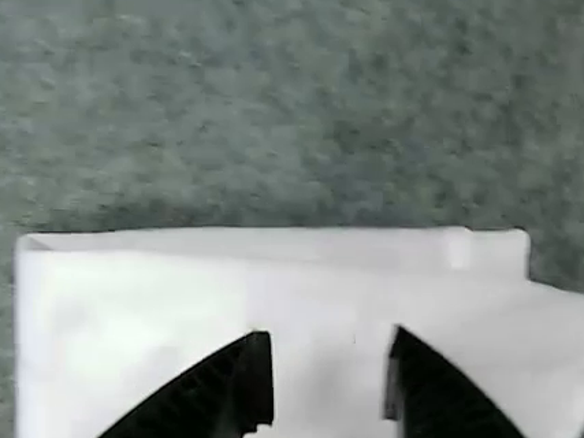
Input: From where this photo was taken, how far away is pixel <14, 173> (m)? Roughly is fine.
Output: About 0.18 m.
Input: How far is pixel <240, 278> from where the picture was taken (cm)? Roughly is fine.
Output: Pixel <240, 278> sits about 18 cm away.
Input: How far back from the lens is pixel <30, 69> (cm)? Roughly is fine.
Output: It's roughly 18 cm from the lens.
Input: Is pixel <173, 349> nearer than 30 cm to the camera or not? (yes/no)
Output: Yes
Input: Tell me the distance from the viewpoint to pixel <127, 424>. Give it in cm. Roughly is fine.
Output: I'd say 10 cm.
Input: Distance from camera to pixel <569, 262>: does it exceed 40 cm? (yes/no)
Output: No
